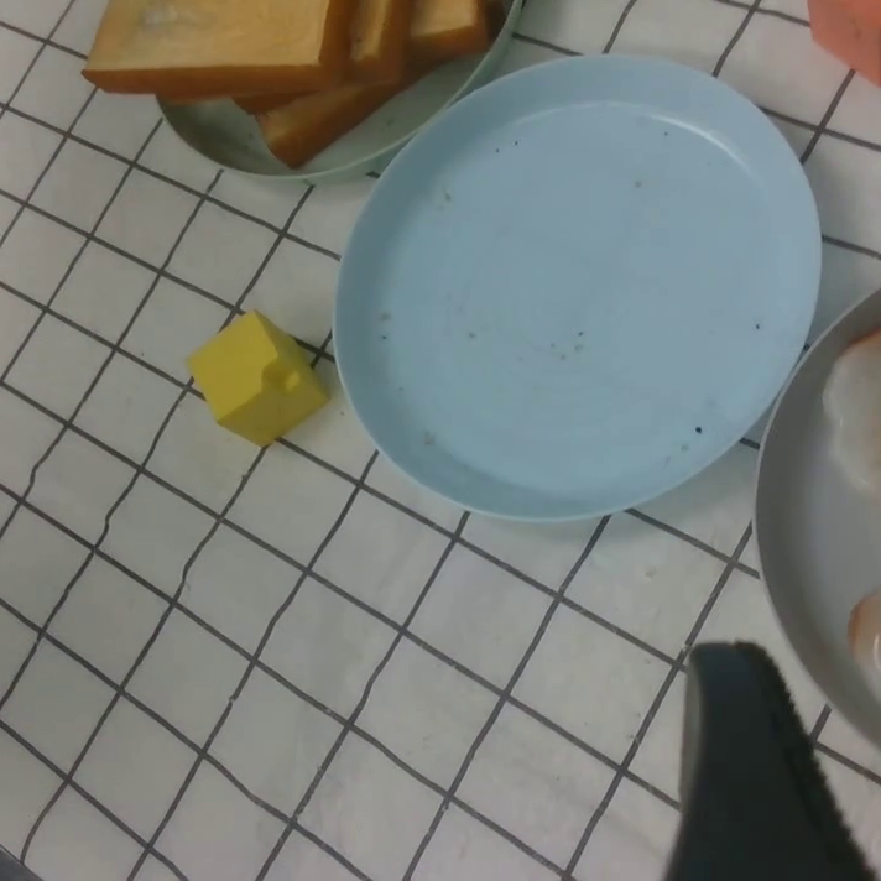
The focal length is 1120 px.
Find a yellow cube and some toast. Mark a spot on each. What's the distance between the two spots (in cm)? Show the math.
Yellow cube: at (261, 387), depth ≈ 43.4 cm
Toast: at (189, 43), depth ≈ 45.2 cm
Gap across the image ≈ 14.2 cm
Depth gap = 45.2 - 43.4 = 1.8 cm
Straight-line distance = √(gap across the image² + depth gap²) = √(14.2² + 1.8²) = 14.3 cm
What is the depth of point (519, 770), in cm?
39.0
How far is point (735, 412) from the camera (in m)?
0.396
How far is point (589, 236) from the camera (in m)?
0.439
